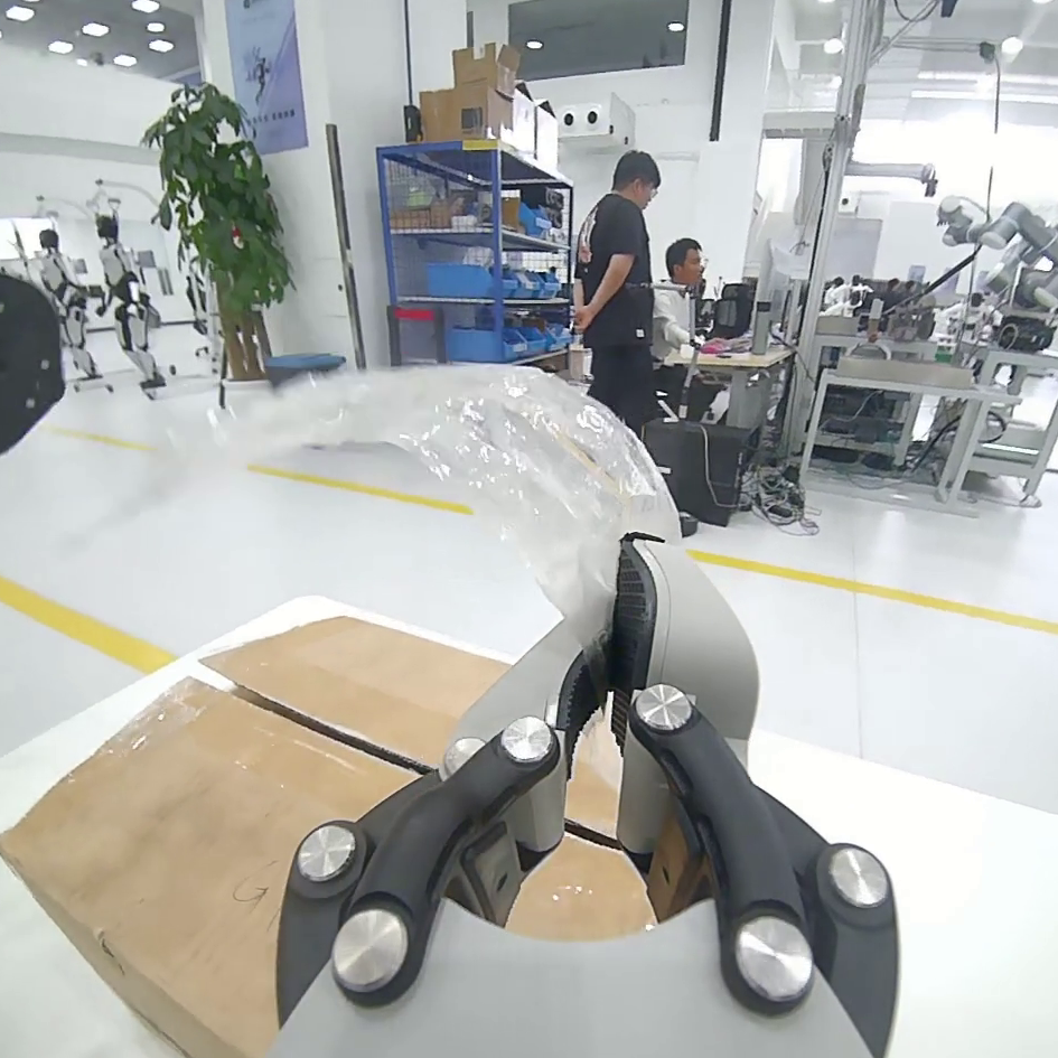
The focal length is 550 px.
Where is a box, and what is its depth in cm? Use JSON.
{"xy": [495, 66], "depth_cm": 275.9}
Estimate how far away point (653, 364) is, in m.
2.922
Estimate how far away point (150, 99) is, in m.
4.069
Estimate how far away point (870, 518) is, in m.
2.645
